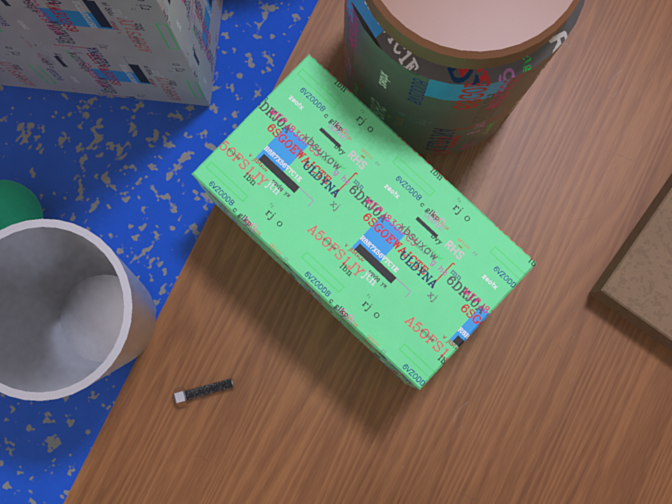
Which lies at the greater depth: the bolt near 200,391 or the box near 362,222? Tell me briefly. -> The more distant is the bolt.
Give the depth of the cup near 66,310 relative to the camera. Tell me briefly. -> 424 millimeters from the camera.
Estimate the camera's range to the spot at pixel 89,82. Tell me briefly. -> It's roughly 420 millimeters from the lens.
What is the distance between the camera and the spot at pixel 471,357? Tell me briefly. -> Roughly 426 millimeters.
